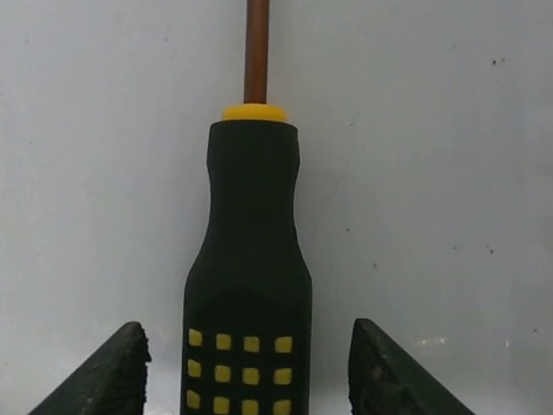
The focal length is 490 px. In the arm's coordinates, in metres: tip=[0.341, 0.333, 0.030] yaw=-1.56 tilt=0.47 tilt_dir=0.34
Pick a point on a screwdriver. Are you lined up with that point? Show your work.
Screwdriver: at (249, 257)
Going straight down, the gripper lands at: (248, 347)
Offset right in the image ≈ 0.001 m
Offset up in the image ≈ 0.020 m
Image right, in the arm's axes = (cos(yaw), sin(yaw)) = (cos(-1.56), sin(-1.56)) = (0.011, -1.000)
Image up, in the arm's axes = (-sin(yaw), cos(yaw)) = (1.000, 0.011)
Move = offset right × image right + offset up × image up = 0.001 × (0.011, -1.000) + 0.020 × (1.000, 0.011) = (0.020, -0.001) m
New position = tip + move = (0.341, 0.333) + (0.020, -0.001) = (0.361, 0.332) m
Length of the move = √(0.020² + (-0.001)²) = 0.02002 m
Lined up (within 0.02 m)? 0.02002 ≥ 0.02, so no
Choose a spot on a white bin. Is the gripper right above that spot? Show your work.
White bin: at (11, 120)
Going straight down, the gripper lands at: (248, 347)
Offset right in the image ≈ -0.062 m
Offset up in the image ≈ 0.048 m
Image right, in the arm's axes = (cos(yaw), sin(yaw)) = (cos(-1.56), sin(-1.56)) = (0.011, -1.000)
Image up, in the arm's axes = (-sin(yaw), cos(yaw)) = (1.000, 0.011)
Move = offset right × image right + offset up × image up = -0.062 × (0.011, -1.000) + 0.048 × (1.000, 0.011) = (0.047, 0.063) m
New position = tip + move = (0.341, 0.333) + (0.047, 0.063) = (0.388, 0.396) m
Length of the move = √(0.047² + 0.063²) = 0.079 m
Lined up (within 0.02 m)? 0.079 ≥ 0.02, so no
